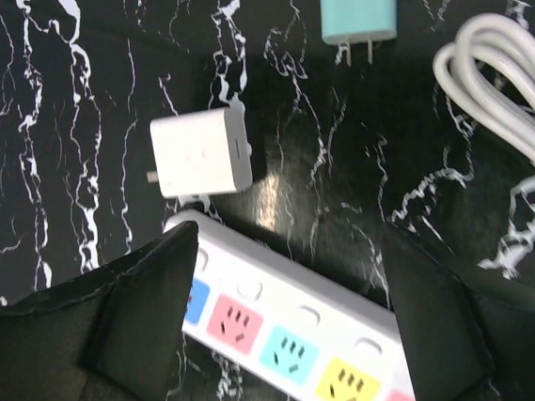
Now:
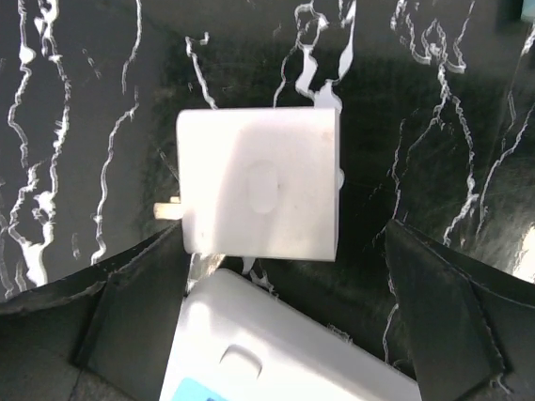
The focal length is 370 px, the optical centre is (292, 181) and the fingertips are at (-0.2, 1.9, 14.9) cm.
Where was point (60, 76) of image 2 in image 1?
[95, 107]
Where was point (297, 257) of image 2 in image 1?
[219, 191]
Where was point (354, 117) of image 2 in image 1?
[252, 111]
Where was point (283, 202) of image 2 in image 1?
[206, 162]
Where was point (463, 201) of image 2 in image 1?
[317, 154]
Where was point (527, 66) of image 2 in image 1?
[341, 69]
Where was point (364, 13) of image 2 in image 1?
[249, 52]
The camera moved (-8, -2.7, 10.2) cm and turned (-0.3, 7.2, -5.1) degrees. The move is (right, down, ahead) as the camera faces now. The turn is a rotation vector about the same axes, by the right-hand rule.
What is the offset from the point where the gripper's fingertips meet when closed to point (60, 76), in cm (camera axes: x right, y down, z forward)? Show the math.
Same point in image 1: (95, 107)
Lens distortion: small, but the point shifts too little to triangulate reliably
Depth by eye: about 16.7 cm
Right of the camera = (x - centre x) * depth / focal length = (60 - 292) * 16.7 / 370 = -10.5 cm
Down from the camera = (y - centre y) * depth / focal length = (76 - 181) * 16.7 / 370 = -4.7 cm
Offset = (right, down, depth) - fingertips = (-10.5, -4.7, 16.7) - (-0.2, 1.9, 14.9) = (-10.3, -6.6, 1.8) cm
Between the fingers? no
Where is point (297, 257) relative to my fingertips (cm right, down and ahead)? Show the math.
Same point in image 1: (219, 191)
Lens distortion: small
With the camera's turn undone = (219, 191) rotated by (0.3, -7.2, 5.1) degrees = (169, 181)
Parallax in x = 169 - 297 = -128 px
Pixels from centre = 169 - 292 = -123 px
Depth = (focal length * move right - pixels from centre * move ahead) / parallax = (370 * (-8) - (-123) * 10.2) / (-128) = (-2960 - (-1254.6)) / (-128) = -1705.4 / (-128) = 13.3 cm
Right of the camera = (x - centre x) * depth / focal length = (297 - 292) * 13.3 / 370 = 0.2 cm
Down from the camera = (y - centre y) * depth / focal length = (257 - 181) * 13.3 / 370 = 2.7 cm
Offset = (right, down, depth) - fingertips = (0.2, 2.7, 13.3) - (-0.2, 1.9, 14.9) = (0.4, 0.8, -1.6) cm
Between the fingers? yes
